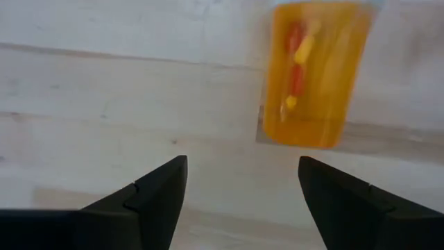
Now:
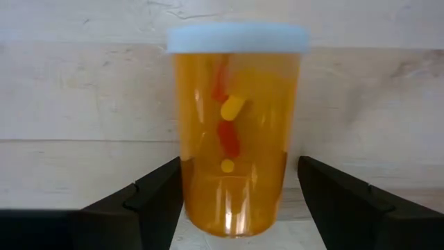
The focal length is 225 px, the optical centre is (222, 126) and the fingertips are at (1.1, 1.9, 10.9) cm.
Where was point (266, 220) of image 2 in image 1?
[331, 139]
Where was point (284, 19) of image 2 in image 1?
out of view
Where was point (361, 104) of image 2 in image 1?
[419, 51]
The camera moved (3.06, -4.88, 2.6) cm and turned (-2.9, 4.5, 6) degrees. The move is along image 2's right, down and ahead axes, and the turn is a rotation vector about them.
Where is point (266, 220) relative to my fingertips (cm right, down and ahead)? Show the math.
Match in image 1: (331, 139)
Lens distortion: small
Without the rotation = (331, 139) rotated by (2.9, -4.5, -6) degrees = (310, 117)
Disparity in y = 117 − 220 = -103 px
Pixels from centre = 117 − 126 = -9 px
Depth = (focal length × move down − pixels from centre × move ahead) / disparity = (225 × (-4.88) − (-9) × 2.6) / (-103) = (-1098 − (-23.4)) / (-103) = -1074.6 / (-103) = 10.4 cm
Right of the camera = (x − centre x) × depth / focal length = (266 − 222) × 10.4 / 225 = 2.0 cm
Down from the camera = (y − centre y) × depth / focal length = (220 − 126) × 10.4 / 225 = 4.3 cm
Offset = (right, down, depth) − fingertips = (2.0, 4.3, 10.4) − (1.1, 1.9, 10.9) = (0.9, 2.4, -0.5) cm
If I closed now, would that point be between the fingertips? no
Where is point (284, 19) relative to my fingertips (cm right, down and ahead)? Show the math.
Match in image 1: out of view, so can't triangulate
Depth ≈ 9.2 cm
Right of the camera = (x − centre x) × depth / focal length = (284 − 222) × 9.2 / 225 = 2.5 cm
Down from the camera = (y − centre y) × depth / focal length = (19 − 126) × 9.2 / 225 = -4.4 cm
Offset = (right, down, depth) − fingertips = (2.5, -4.4, 9.2) − (1.1, 1.9, 10.9) = (1.4, -6.3, -1.7) cm
If I closed now, would that point be between the fingertips? no
